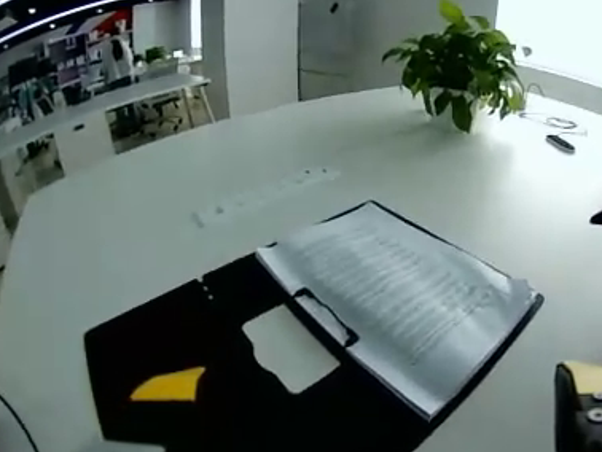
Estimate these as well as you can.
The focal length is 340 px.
[request] Quick one: depth of the surface at 598,137?
[reply] About 85.6 centimetres
[request] Between the surface at 212,300 and the surface at 443,435, what's closest to the camera?
[reply] The surface at 443,435
[request] camera to the surface at 524,209 distance pls
[reply] About 49.0 centimetres
[request] Verify: the surface at 572,67 has smaller depth from the camera than the surface at 527,223.
[reply] No
[request] If I'm looking through this camera, how far away is the surface at 169,244?
[reply] About 50.7 centimetres
